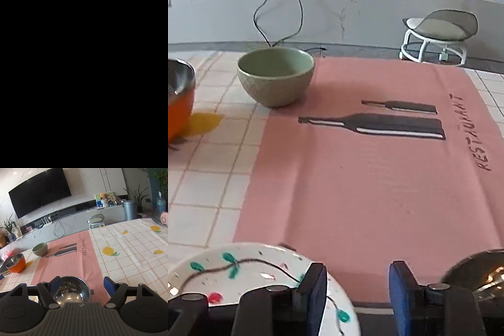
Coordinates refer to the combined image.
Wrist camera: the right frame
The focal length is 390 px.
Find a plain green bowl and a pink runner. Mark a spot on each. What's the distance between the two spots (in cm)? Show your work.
Plain green bowl: pixel (277, 84), depth ≈ 42.7 cm
Pink runner: pixel (386, 175), depth ≈ 39.0 cm
Gap in the image plane ≈ 16.0 cm
Depth gap = 42.7 - 39.0 = 3.7 cm
Distance = √(gap in the image plane² + depth gap²) = √(16.0² + 3.7²) = 16.4 cm
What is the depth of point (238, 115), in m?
0.45
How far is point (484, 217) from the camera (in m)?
0.36
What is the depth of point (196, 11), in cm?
152.3
